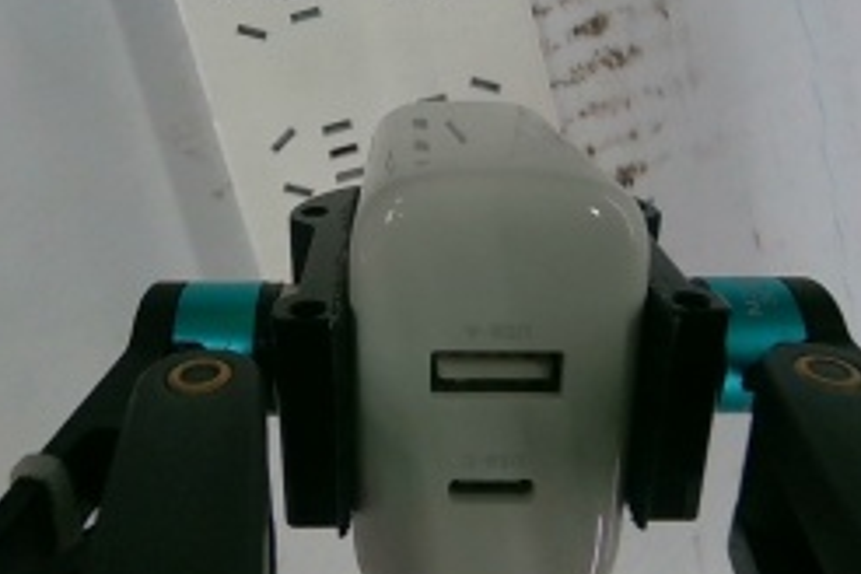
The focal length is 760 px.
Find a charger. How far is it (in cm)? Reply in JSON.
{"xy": [498, 267], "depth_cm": 7.7}
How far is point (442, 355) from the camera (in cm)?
8.0
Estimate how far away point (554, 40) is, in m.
0.22
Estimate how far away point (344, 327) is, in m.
0.08
